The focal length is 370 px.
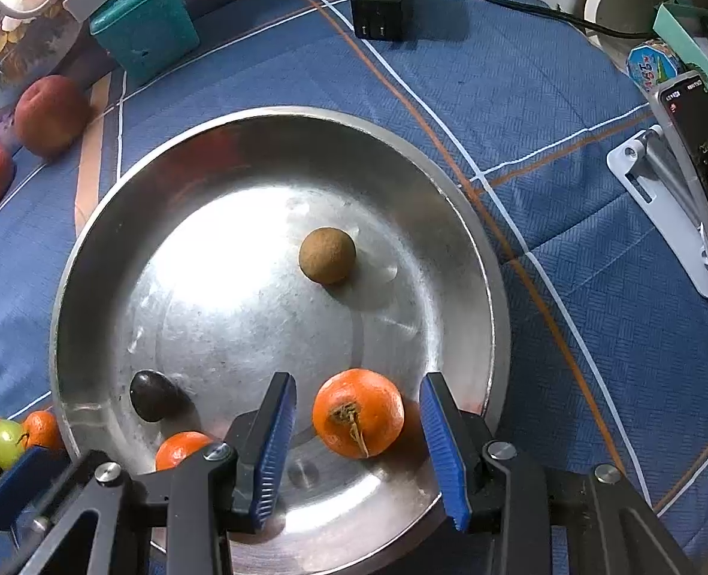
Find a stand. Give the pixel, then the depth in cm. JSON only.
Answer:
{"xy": [664, 211], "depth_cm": 16.0}

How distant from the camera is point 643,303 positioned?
0.15 metres

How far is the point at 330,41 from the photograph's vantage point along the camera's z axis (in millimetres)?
229

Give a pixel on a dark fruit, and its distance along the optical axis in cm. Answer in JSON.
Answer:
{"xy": [154, 395], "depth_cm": 15.1}

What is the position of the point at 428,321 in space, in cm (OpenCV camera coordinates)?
(3.3, 1.5, 16.2)

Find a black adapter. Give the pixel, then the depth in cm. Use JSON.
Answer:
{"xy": [384, 2], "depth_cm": 19.0}

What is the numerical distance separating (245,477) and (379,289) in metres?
0.12

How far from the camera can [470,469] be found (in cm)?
7.1

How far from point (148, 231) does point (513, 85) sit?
0.24 meters

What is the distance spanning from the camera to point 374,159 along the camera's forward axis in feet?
0.54

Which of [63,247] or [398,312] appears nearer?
[398,312]

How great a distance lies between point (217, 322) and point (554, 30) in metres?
0.33

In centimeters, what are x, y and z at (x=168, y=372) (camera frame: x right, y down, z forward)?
(-9.8, 4.5, 17.3)

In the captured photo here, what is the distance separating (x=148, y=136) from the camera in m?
0.22

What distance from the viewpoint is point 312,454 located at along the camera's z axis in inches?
6.03

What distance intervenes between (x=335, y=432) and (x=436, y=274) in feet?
0.26

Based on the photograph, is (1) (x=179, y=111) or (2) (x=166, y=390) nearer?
(2) (x=166, y=390)

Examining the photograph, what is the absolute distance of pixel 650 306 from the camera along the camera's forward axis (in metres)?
0.15

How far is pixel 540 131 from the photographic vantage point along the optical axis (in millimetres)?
185

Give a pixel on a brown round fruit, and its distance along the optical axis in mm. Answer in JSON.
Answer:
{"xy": [328, 256], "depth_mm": 156}

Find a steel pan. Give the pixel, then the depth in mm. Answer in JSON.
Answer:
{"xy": [495, 308], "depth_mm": 131}

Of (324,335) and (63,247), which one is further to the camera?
(63,247)
